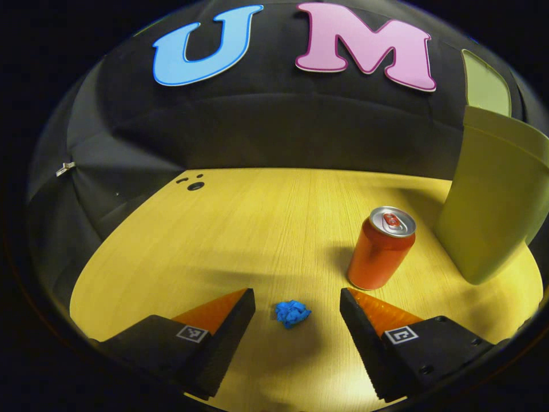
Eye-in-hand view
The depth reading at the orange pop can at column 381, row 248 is 15.0 cm.
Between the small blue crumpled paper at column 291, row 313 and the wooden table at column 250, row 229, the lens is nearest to the small blue crumpled paper.
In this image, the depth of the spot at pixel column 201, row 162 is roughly 57.3 cm.
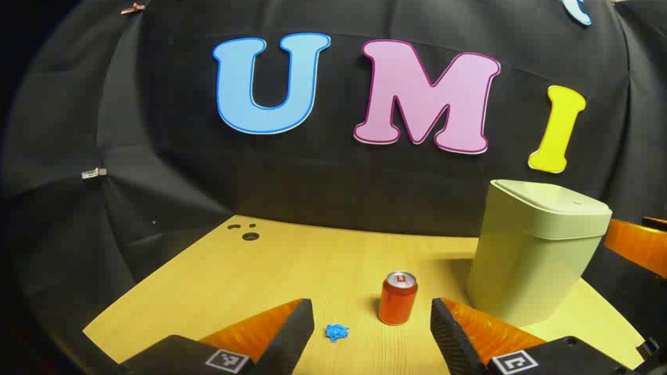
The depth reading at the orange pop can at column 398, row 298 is 37.1 cm.
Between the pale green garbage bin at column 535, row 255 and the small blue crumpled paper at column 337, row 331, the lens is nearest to the pale green garbage bin.
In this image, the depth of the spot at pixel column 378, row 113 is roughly 62.4 cm.
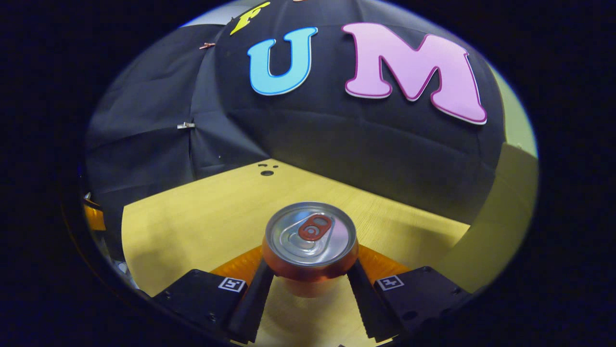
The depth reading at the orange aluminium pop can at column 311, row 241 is 8.6 cm.
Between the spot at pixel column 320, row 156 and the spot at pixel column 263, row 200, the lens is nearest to the spot at pixel column 263, row 200.
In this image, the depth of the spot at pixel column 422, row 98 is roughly 22.6 cm.
